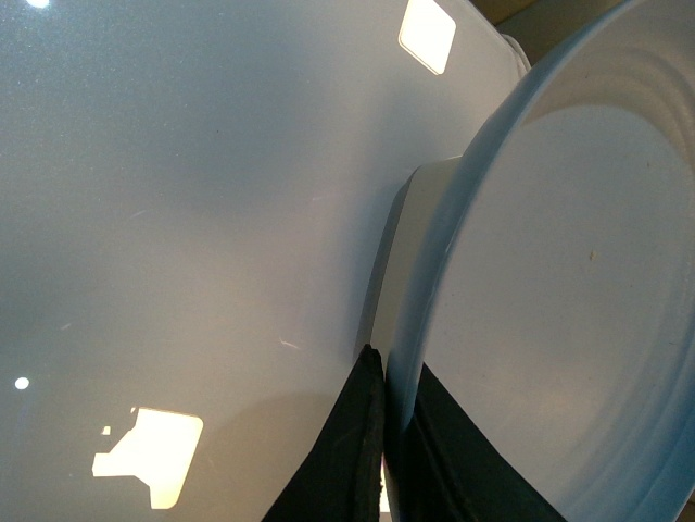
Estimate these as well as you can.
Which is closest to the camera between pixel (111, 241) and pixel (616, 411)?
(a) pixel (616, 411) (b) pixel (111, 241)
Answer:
(a) pixel (616, 411)
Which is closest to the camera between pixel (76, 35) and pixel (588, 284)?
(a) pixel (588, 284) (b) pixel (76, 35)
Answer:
(a) pixel (588, 284)
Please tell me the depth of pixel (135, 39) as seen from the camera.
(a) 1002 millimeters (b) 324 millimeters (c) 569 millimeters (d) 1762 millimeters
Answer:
(b) 324 millimeters
